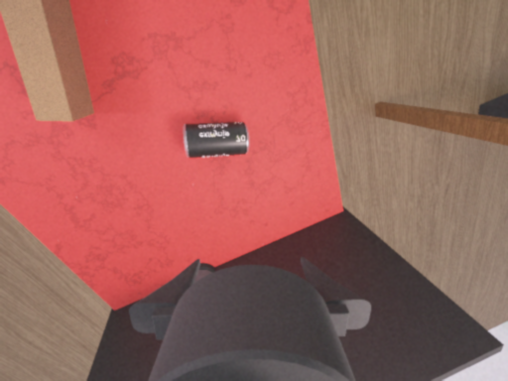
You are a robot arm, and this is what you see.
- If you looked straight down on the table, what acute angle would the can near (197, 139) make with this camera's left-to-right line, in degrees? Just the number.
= 0
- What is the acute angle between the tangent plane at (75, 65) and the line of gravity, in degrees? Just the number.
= 0
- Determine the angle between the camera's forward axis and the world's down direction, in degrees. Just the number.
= 29
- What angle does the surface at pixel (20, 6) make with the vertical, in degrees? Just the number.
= 90
